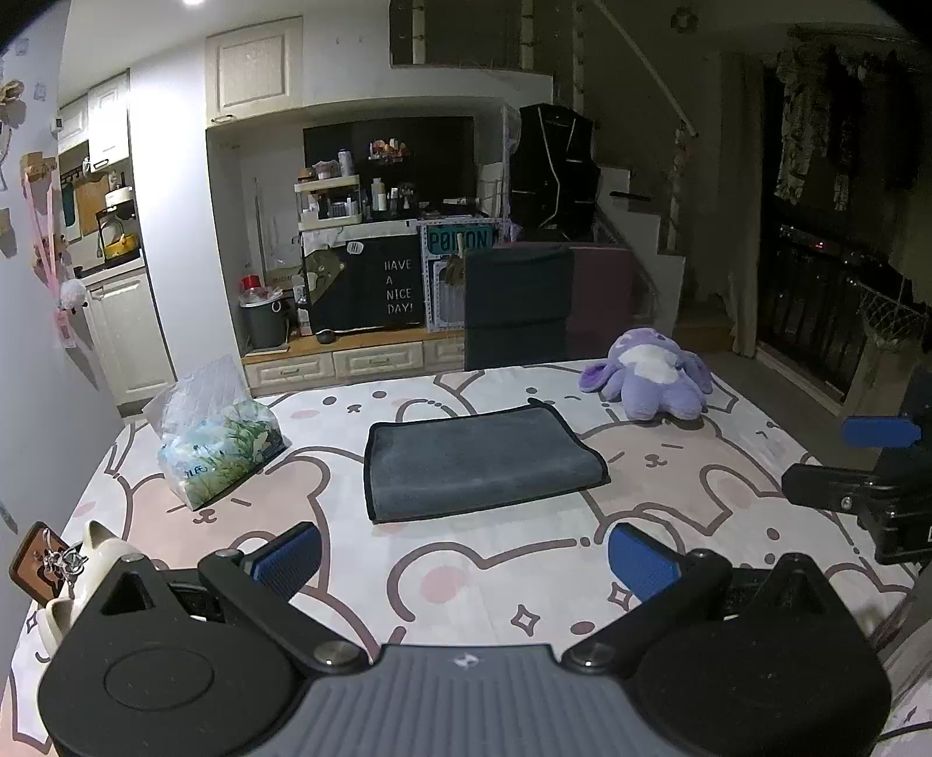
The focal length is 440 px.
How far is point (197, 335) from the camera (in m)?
1.966
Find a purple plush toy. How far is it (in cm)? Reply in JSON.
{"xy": [648, 371], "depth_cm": 66.8}
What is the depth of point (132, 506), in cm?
49.1
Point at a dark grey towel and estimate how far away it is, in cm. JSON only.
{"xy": [448, 466], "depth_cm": 55.7}
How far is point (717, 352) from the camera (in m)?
2.701
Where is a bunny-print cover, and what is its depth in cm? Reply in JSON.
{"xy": [522, 574], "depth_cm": 43.0}
